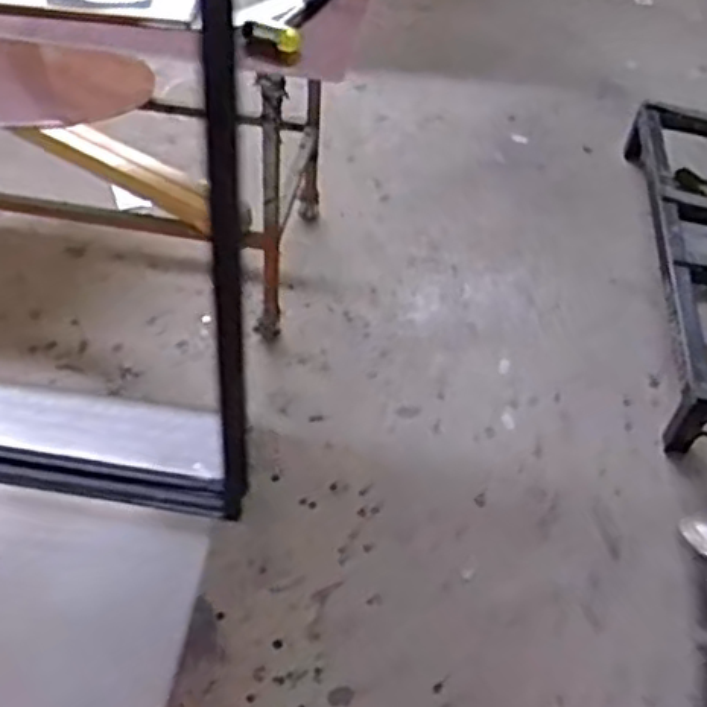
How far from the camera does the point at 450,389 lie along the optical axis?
215.9 cm

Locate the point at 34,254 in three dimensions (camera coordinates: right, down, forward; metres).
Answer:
(-0.869, -0.275, 2.474)

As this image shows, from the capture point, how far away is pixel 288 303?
2.35 meters

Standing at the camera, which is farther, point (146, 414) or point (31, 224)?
point (31, 224)

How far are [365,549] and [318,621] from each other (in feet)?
0.58

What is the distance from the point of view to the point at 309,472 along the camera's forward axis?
198.2cm

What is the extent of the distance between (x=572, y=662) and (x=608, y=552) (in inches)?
9.57

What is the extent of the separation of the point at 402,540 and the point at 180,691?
1.668 ft

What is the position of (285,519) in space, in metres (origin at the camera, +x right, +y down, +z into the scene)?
(-0.138, 0.331, 1.898)

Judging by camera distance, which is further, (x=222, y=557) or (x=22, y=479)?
(x=222, y=557)

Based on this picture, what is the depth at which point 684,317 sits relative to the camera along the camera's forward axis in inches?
87.66

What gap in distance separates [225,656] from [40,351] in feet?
3.03

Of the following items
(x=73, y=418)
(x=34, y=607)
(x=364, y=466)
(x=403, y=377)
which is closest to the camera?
(x=34, y=607)

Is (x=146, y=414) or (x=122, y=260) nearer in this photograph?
(x=146, y=414)

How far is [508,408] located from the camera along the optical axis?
2178 millimetres

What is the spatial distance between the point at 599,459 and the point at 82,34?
142.1 cm

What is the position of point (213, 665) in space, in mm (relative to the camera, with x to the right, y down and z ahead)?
(-247, 547, 1687)

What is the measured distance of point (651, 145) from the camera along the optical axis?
2.69 meters

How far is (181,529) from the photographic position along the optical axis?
34.47 inches

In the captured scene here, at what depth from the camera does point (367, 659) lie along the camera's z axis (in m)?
1.72

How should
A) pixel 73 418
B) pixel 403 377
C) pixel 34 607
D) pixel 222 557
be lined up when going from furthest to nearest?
1. pixel 403 377
2. pixel 222 557
3. pixel 73 418
4. pixel 34 607

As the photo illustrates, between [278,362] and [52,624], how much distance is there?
1.45 meters

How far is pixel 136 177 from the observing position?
2115mm
